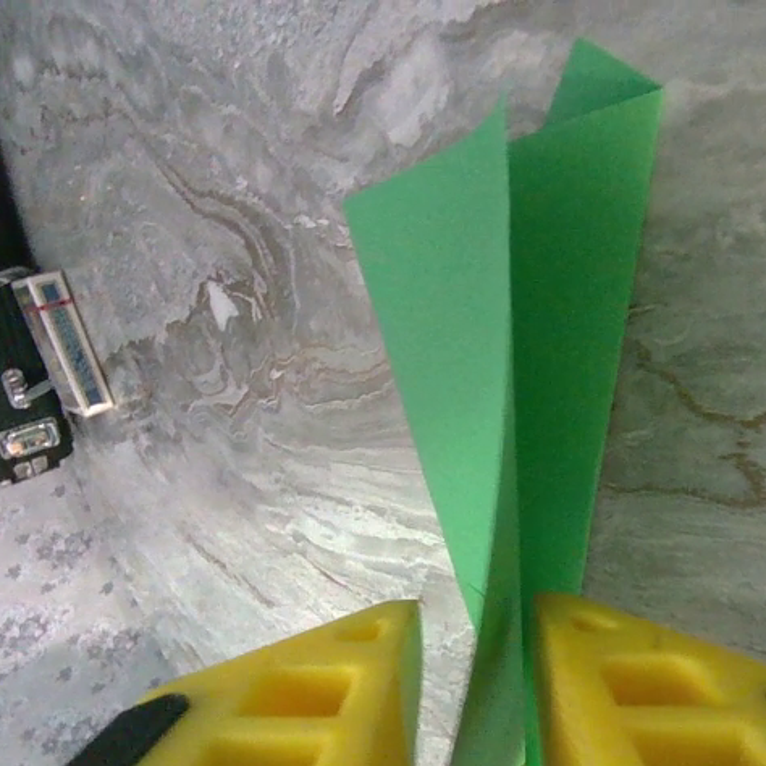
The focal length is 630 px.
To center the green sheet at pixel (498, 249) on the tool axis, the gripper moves 0.5 cm right and 4.4 cm up.
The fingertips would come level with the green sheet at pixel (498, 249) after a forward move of 5.4 cm.
